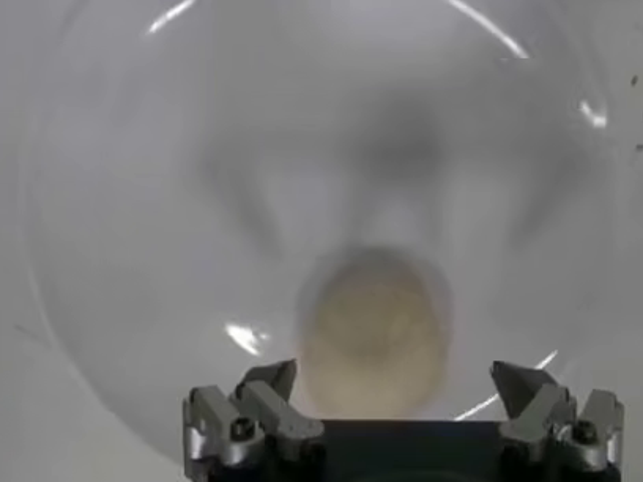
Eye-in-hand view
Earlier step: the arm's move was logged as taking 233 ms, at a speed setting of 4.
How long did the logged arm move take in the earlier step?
233 ms

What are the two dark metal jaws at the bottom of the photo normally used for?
They are used to grip and pick up objects.

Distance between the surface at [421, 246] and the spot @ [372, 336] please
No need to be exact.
roughly 2 in

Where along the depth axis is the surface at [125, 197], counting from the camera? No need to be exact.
roughly 11 in

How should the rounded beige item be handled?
Close the jaws on it slowly and gently so that it isn't squashed or damaged.

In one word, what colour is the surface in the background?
Grey

